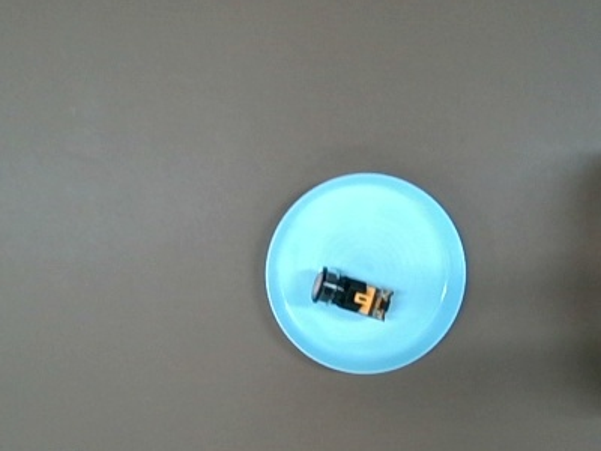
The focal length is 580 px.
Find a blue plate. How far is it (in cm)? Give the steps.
Pixel: (373, 227)
Opposite edges: (365, 173), (365, 373)
Span in pixels = 373 - 173 = 200 px
True span ≈ 18.7 cm
Distance from the camera = focal length × true span / span in pixels = 580 × 18.7 / 200 = 54.2 cm
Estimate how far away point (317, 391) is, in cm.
56.6
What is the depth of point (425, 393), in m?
0.566
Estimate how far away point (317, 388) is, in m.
0.565
